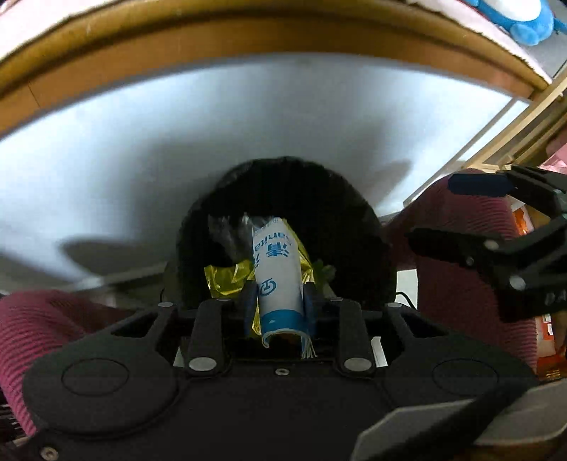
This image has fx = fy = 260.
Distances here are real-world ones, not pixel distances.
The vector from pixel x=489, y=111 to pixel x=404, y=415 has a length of 555 mm.
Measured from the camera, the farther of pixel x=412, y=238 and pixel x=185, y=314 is pixel x=412, y=238.
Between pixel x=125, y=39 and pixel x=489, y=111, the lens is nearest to pixel x=125, y=39.
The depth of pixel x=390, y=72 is 244 mm.
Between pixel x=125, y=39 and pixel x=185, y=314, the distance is 167 mm.
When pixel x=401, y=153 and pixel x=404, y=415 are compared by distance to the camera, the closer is pixel x=404, y=415.
